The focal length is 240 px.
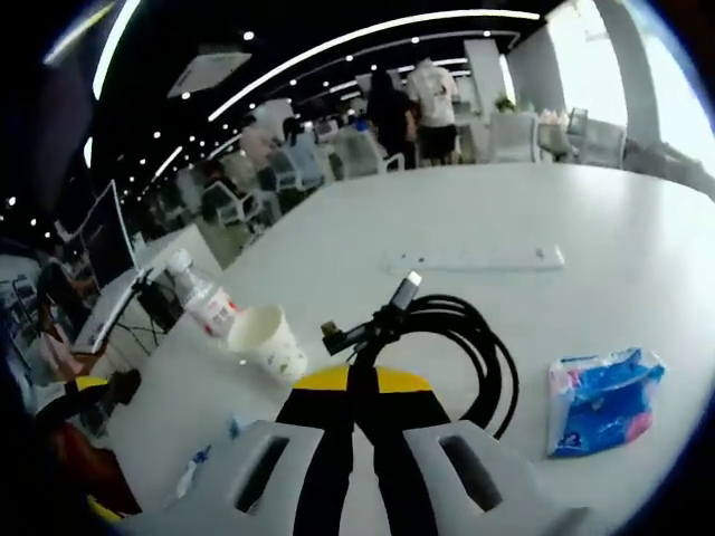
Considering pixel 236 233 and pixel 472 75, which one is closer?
pixel 236 233

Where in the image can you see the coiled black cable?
[469,347]

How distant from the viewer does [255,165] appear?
2.824 metres

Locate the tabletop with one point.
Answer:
(626, 279)

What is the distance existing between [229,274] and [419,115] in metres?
2.312

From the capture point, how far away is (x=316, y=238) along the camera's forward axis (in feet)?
1.805

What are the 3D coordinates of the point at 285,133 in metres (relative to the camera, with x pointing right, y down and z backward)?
(-0.874, -1.489, -2.315)

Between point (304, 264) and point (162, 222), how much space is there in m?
4.856

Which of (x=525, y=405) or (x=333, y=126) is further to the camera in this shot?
(x=333, y=126)

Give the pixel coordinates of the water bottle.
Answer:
(202, 297)

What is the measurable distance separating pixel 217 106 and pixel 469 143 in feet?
14.615

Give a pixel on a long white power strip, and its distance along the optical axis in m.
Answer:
[474, 260], 0.329 m

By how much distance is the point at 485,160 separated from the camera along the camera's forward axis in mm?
1678

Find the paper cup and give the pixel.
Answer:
(267, 340)

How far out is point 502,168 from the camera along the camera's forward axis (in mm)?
646

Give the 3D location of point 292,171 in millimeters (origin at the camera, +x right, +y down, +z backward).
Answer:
(-793, -1050, -2470)

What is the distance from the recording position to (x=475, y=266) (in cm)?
31.9

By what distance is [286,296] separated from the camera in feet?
1.282

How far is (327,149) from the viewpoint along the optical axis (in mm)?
2979

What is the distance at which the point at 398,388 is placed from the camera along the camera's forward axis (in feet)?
0.269

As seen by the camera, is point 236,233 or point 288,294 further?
point 236,233

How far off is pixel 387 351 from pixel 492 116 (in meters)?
1.880
